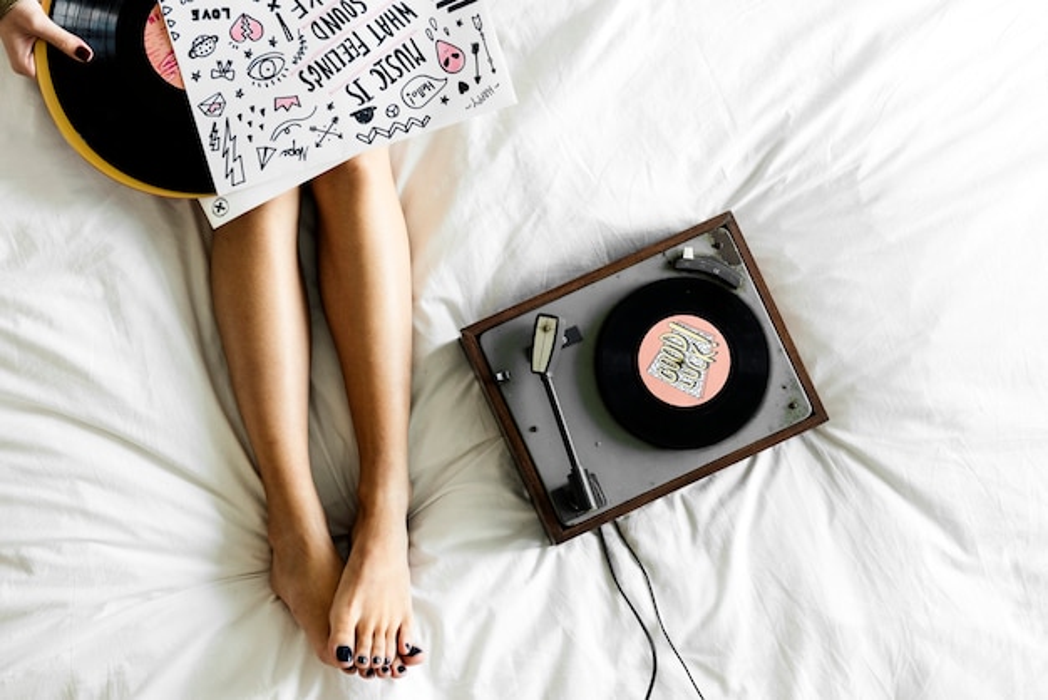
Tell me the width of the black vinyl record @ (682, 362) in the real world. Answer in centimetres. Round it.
17 cm

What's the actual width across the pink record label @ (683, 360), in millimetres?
92 mm

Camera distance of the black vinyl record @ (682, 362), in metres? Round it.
1.53 m

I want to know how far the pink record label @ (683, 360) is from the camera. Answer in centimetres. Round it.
153 cm

